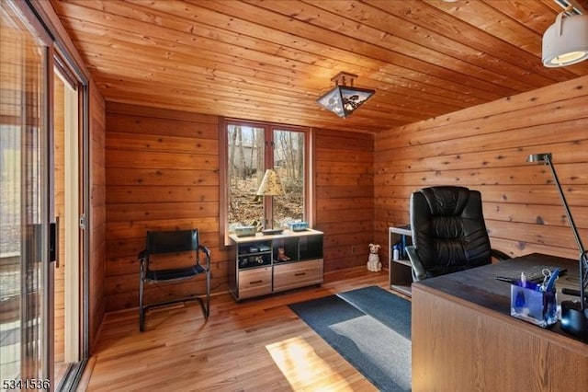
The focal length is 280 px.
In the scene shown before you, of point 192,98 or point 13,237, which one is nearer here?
point 13,237

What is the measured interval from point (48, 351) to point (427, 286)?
6.07ft

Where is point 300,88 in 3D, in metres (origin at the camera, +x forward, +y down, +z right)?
(2.45, -0.93, 0.06)

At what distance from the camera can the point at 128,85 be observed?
235 cm

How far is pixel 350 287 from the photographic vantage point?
343cm

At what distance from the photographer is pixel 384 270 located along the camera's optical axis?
4.09 metres

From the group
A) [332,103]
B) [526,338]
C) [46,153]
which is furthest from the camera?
[332,103]

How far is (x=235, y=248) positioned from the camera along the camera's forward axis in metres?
3.07

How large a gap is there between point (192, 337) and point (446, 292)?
1982mm

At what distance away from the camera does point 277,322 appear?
102 inches

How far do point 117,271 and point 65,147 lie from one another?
56.8 inches

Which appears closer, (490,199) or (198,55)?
(198,55)

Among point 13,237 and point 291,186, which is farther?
point 291,186

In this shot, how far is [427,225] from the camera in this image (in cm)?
221

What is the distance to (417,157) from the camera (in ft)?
12.0

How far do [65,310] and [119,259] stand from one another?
96 centimetres

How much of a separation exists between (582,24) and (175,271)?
310 cm

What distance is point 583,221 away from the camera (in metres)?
2.26

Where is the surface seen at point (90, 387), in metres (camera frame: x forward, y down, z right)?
(1.76, 1.19, -1.27)

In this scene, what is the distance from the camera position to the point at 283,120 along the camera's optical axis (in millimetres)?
3494

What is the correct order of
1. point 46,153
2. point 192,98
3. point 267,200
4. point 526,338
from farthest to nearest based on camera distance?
point 267,200, point 192,98, point 46,153, point 526,338

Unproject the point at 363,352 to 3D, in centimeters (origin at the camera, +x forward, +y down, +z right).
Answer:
(209, 116, 51)

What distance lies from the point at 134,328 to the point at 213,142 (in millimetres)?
1991
